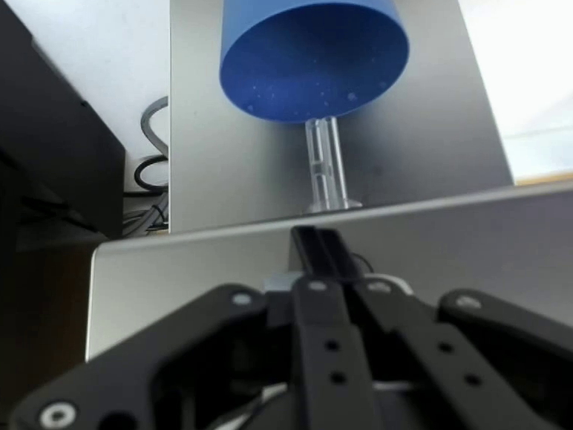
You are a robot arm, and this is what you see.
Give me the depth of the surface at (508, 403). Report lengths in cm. 8.6 cm.
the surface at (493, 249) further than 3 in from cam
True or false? True.
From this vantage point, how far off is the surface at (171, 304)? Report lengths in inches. 7.4 in.
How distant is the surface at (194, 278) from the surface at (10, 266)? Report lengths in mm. 243 mm.
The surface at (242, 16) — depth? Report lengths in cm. 23.3 cm.
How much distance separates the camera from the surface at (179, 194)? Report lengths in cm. 30.8 cm.
